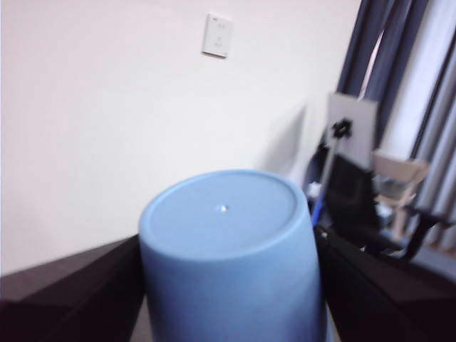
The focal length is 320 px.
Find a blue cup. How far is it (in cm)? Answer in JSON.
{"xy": [229, 251], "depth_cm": 8.7}
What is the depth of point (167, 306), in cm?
9.2
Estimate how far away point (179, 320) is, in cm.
9.1
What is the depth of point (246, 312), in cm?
8.7
